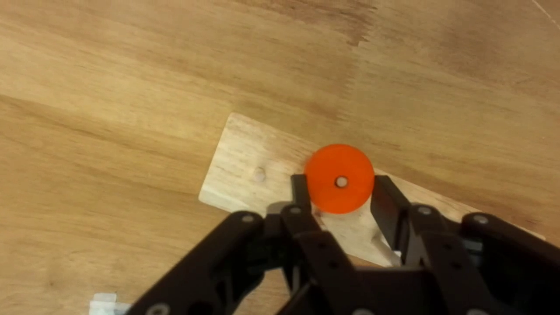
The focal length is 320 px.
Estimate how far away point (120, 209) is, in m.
0.19
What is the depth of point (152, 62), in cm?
17.9
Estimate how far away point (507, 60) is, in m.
0.20
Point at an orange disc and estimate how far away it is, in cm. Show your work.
Location: (339, 169)
Edge pixels: (333, 144), (348, 212)
Size in pixels = √((348 − 333)² + (212 − 144)²) = 70 px
True size ≈ 3.6 cm
Distance = focal length × true size ÷ size in pixels = 320 × 3.6 ÷ 70 = 16.5 cm
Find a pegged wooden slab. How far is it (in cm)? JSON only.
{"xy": [261, 154], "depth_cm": 19.1}
